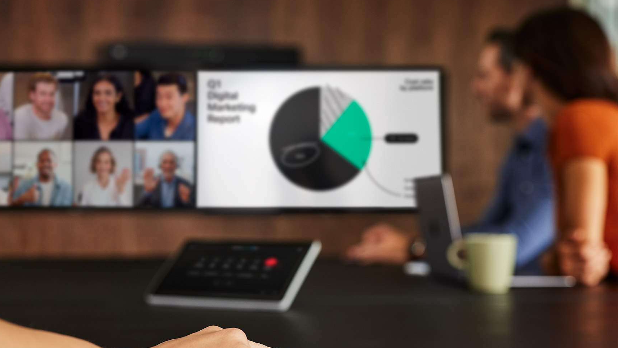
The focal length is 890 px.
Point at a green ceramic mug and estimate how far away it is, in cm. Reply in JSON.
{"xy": [485, 260], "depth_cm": 142.1}
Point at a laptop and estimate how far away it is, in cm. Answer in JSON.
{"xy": [449, 231], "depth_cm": 153.0}
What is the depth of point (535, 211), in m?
2.11
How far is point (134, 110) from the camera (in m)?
1.26
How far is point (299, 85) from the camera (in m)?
1.28
